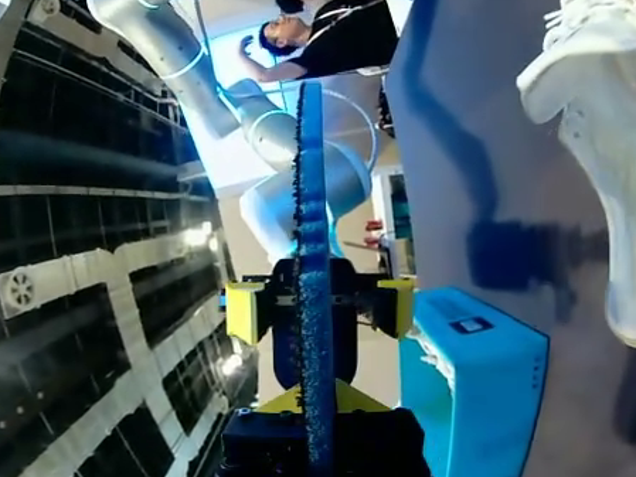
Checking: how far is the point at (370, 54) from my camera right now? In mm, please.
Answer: 1234
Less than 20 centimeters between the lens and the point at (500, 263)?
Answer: no
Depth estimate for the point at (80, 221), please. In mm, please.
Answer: 3565
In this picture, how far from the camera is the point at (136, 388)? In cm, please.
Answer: 398
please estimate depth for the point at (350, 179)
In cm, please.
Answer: 37
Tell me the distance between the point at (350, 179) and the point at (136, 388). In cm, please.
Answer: 546
